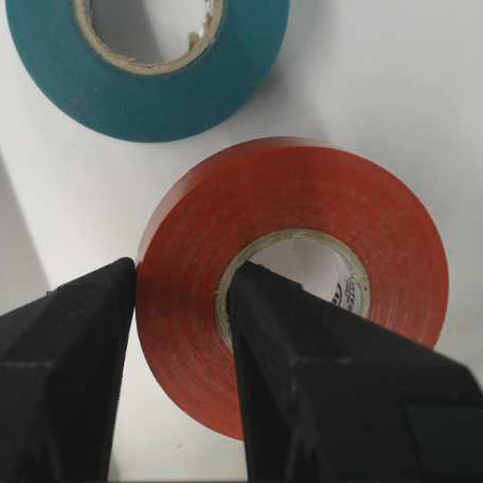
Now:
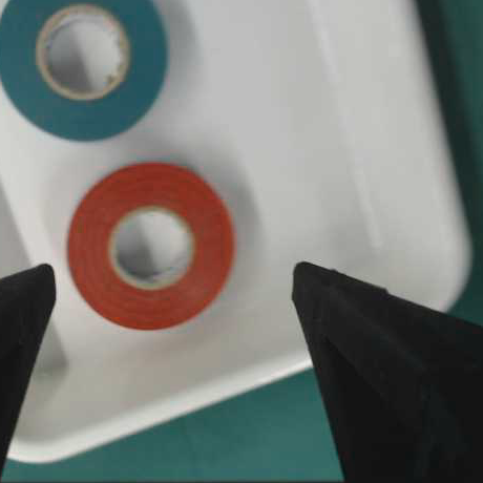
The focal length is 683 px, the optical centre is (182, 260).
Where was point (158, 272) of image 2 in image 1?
hidden
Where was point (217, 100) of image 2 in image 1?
[363, 70]
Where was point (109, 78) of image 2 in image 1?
[192, 38]
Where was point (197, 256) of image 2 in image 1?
hidden
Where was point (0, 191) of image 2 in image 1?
[25, 222]
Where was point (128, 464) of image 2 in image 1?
out of view
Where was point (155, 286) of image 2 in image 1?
hidden
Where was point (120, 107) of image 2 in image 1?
[213, 85]
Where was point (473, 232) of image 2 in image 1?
out of view
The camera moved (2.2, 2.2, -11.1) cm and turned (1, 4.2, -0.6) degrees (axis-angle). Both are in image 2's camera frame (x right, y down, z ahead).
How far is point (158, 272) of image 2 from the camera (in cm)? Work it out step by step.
In image 1: hidden, so can't triangulate
Depth by eye ≈ 31.5 cm
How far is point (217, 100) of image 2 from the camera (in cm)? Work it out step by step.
In image 1: (363, 70)
Lens distortion: small
Corrected for the turn = (363, 70) rotated by (-1, -4.2, 0.6) degrees = (312, 87)
Shift in x = 312 − 217 = 95 px
Pixels from centre = 312 − 182 = 130 px
Depth = (focal length × move right − pixels from centre × move ahead) / shift = (683 × 2.2 − 130 × (-11.1)) / 95 = (1502.6 − (-1443)) / 95 = 2945.6 / 95 = 31.0 cm
